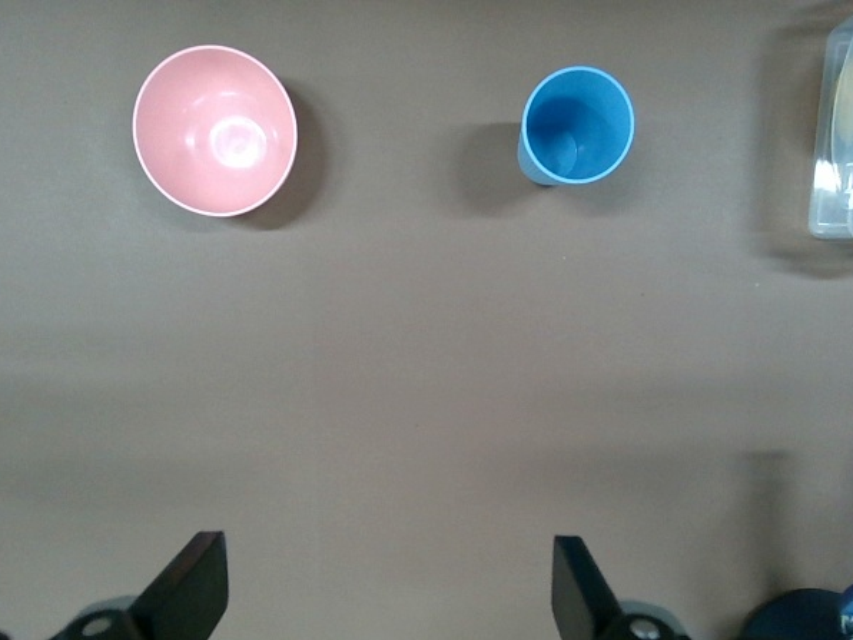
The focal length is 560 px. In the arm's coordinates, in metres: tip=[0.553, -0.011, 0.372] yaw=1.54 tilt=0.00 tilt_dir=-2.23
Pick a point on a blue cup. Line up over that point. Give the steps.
Blue cup: at (578, 113)
Where the gripper would land: (417, 363)
Error right in the picture ≈ 0.138 m
Error up in the picture ≈ 0.216 m
Picture right, in the arm's axes = (cos(yaw), sin(yaw)) = (cos(1.54), sin(1.54)) = (0.031, 1.000)
Picture up, in the arm's axes = (-sin(yaw), cos(yaw)) = (-1.000, 0.031)
Move = error right × picture right + error up × picture up = 0.138 × (0.031, 1.000) + 0.216 × (-1.000, 0.031) = (-0.212, 0.145) m
Goal = tip + move = (0.553, -0.011) + (-0.212, 0.145) = (0.341, 0.134) m
Distance to move = √((-0.212)² + 0.145²) = 0.257 m
Lined up before moving (within 0.02 m)? 0.257 ≥ 0.02, so no
